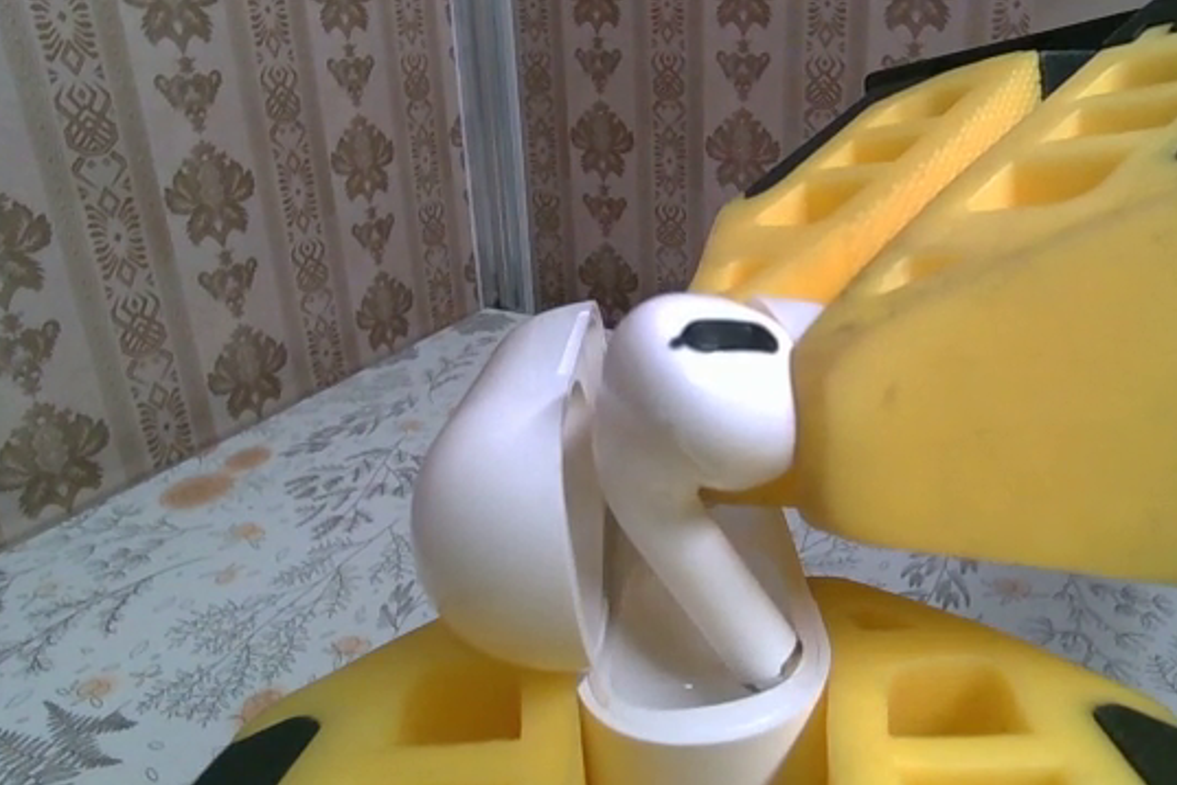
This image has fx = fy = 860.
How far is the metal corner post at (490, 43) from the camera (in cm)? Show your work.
True size ≈ 5.5 cm
Endpoints: (457, 46), (516, 42)
Apparent size = √((516 - 457)² + (46 - 42)²) = 59 px
Distance = focal length × true size / apparent size = 860 × 5.5 / 59 = 80.2 cm
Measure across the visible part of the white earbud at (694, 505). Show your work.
True size ≈ 2.6 cm
Endpoints: (693, 294), (696, 625)
Apparent size = √((696 - 693)² + (625 - 294)²) = 331 px
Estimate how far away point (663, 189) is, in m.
0.79
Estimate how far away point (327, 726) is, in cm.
6.2
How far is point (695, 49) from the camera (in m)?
0.73
